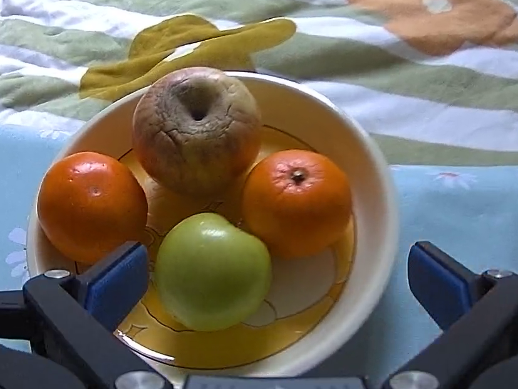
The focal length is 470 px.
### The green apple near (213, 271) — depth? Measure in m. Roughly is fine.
0.20 metres.

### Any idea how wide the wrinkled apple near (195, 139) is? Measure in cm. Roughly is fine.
It measures about 7 centimetres.

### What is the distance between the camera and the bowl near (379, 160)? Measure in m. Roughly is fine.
Somewhere near 0.25 metres.

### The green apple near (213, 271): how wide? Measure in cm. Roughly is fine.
5 centimetres, roughly.

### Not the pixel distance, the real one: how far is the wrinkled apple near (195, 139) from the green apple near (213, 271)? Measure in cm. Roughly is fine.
I get 7 centimetres.

